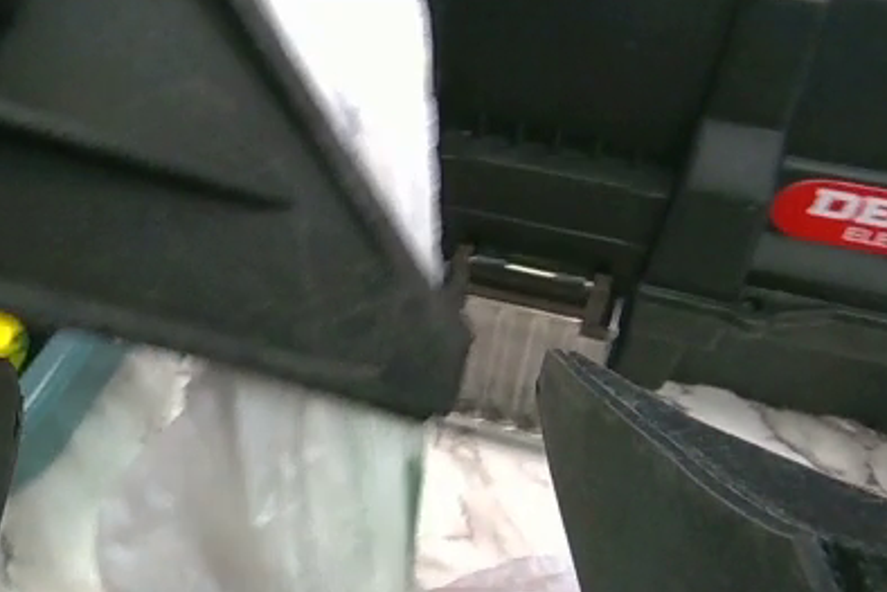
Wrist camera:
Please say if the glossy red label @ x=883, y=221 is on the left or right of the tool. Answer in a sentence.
Compared with the jaws, the glossy red label @ x=883, y=221 is off to the right.
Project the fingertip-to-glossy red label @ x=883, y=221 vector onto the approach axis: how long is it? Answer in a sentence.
To be level with the glossy red label @ x=883, y=221, the gripper must still advance 3.6 inches.
